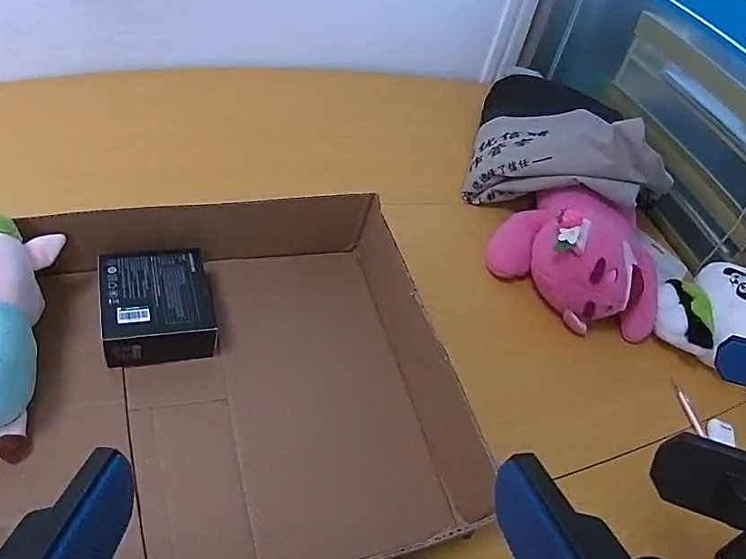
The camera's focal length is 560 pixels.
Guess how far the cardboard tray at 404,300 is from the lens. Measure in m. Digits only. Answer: 0.49
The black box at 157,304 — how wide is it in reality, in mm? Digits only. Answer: 98
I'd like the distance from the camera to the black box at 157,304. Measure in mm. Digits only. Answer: 455
